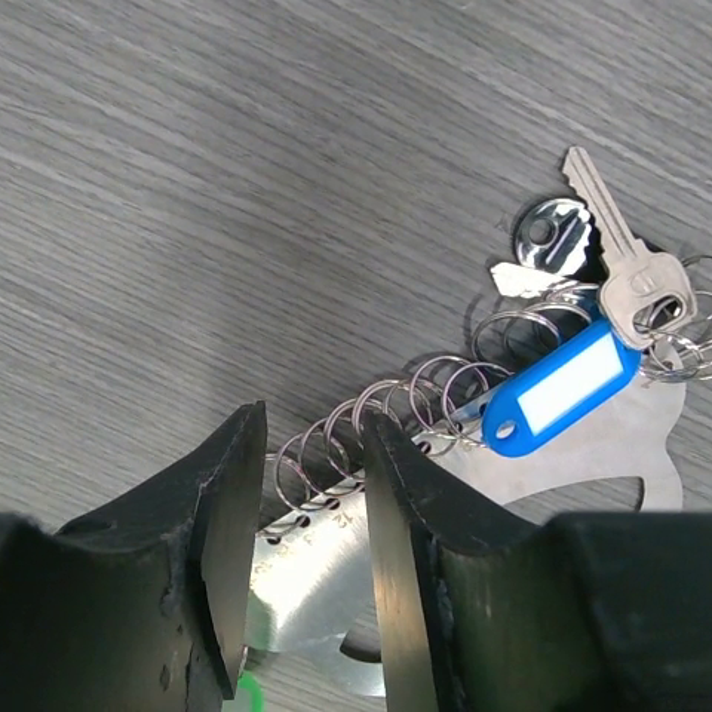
[request] If the blue tag located at (555, 392) were pushed directly toward the centre of the photo, which way would it move in the image, right or left?
[reply] Left.
[request] After a top-bottom mirror of this image, would the silver key located at (644, 281) sit in the right or left half?
[reply] Right.
[request] If the items were listed from top to bottom as they appear in the image, would the blue tag located at (555, 392) come before the silver key located at (644, 281)?
[reply] No.
